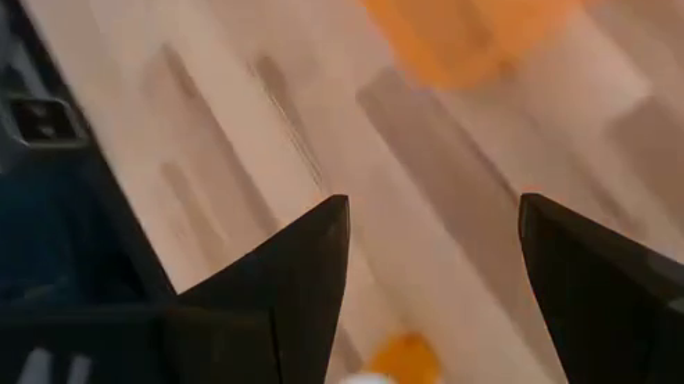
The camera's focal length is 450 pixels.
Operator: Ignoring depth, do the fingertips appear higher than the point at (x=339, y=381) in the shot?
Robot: yes
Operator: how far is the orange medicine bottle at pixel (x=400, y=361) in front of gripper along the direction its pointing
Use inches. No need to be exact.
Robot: 4 in
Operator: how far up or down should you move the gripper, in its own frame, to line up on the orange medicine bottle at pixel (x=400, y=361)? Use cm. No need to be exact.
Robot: 15 cm down
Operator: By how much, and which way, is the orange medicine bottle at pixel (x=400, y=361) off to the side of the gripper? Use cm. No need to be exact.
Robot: 1 cm to the left
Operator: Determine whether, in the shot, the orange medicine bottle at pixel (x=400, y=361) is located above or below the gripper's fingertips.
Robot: below
